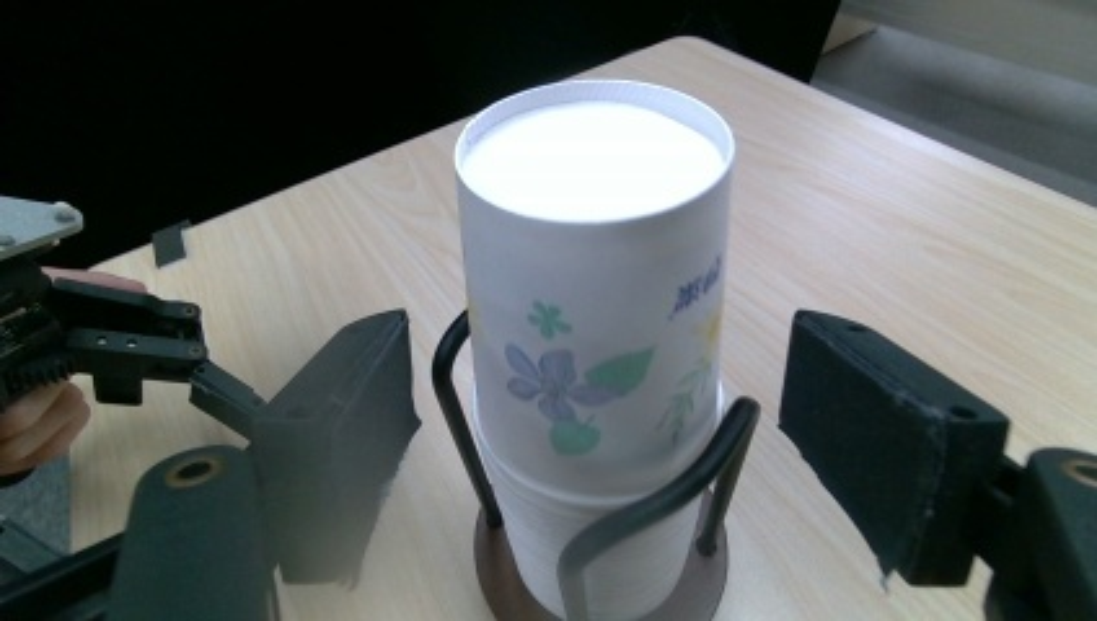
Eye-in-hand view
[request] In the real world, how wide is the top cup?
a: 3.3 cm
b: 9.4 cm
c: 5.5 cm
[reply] c: 5.5 cm
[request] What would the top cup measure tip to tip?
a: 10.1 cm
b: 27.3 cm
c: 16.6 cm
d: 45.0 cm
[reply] a: 10.1 cm
